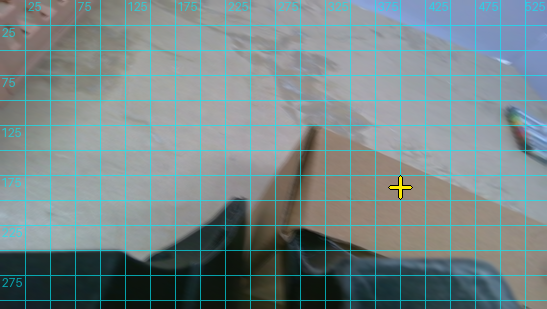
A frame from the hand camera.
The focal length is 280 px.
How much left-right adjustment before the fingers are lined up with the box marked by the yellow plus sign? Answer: Right 6.0 centimetres
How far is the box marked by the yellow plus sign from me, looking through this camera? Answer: Approximately 11.7 centimetres
